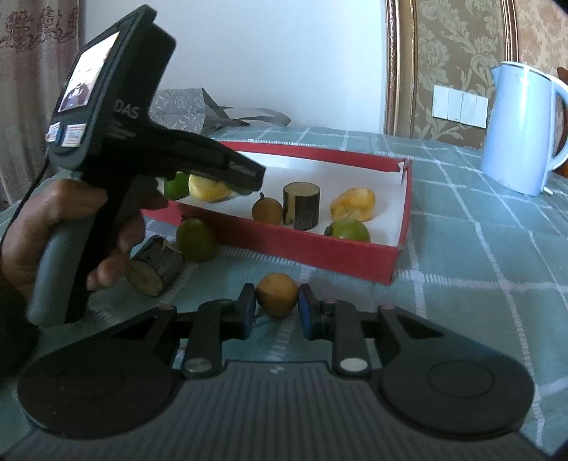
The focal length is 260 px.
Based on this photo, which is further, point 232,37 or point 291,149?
point 232,37

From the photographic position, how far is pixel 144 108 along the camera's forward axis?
119mm

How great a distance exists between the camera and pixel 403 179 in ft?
1.01

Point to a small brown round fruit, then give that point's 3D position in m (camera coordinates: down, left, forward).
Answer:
[277, 293], at (0.034, -0.001, 0.128)

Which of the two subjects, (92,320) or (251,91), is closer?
(92,320)

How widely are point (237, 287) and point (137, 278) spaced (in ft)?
0.25

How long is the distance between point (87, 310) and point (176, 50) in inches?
36.13

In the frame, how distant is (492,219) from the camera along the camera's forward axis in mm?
251

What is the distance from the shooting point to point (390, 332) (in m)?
0.07

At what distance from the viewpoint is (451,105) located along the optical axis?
54.1 centimetres

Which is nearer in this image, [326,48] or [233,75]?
[326,48]

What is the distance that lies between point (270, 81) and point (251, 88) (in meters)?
0.07

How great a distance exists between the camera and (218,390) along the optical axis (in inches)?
1.87

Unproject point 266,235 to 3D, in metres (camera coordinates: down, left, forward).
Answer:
(0.008, 0.008, 0.204)

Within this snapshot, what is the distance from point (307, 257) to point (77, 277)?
16.1 centimetres

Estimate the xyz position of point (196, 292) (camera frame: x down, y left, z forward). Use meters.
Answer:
(0.050, 0.059, 0.187)

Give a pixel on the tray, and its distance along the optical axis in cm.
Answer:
[320,248], 18.9 cm

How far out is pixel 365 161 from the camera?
32.7cm

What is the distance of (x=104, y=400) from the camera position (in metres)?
0.04
